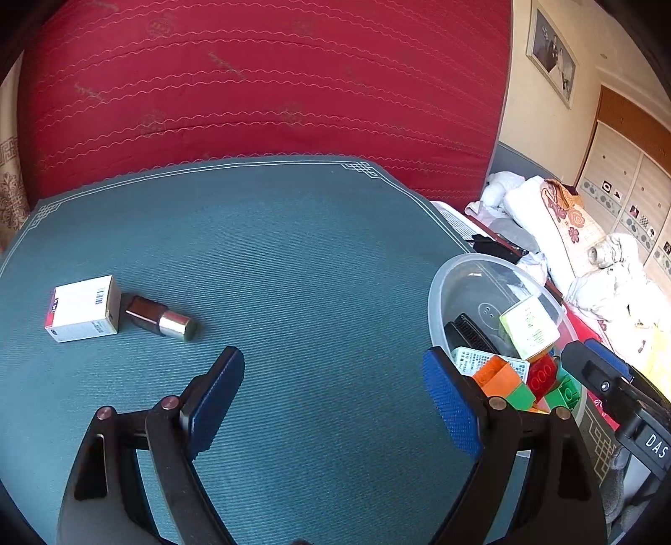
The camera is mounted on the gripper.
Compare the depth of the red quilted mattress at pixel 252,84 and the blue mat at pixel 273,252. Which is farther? the red quilted mattress
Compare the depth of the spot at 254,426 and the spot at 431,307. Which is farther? the spot at 431,307
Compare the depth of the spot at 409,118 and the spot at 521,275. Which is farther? the spot at 409,118
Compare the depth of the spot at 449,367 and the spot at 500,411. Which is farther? the spot at 449,367
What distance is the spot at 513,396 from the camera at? 4.6 inches
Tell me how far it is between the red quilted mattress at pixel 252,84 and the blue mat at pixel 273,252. 16.6 inches
